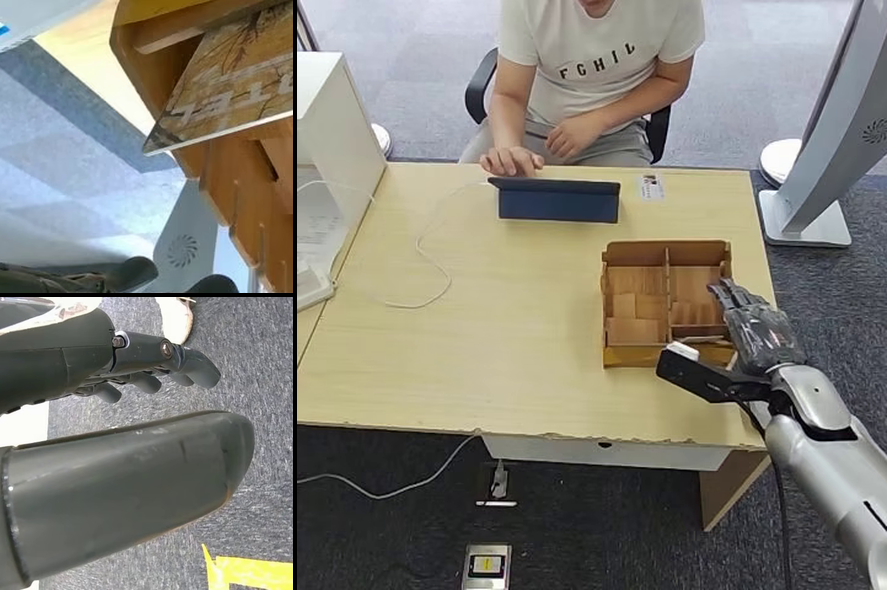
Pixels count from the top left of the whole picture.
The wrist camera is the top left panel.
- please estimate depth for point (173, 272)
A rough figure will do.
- around 130 centimetres
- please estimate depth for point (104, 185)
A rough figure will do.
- around 226 centimetres
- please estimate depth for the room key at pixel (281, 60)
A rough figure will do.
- around 10 centimetres
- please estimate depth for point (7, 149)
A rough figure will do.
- around 209 centimetres
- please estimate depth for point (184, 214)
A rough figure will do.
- around 137 centimetres
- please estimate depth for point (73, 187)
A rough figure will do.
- around 231 centimetres
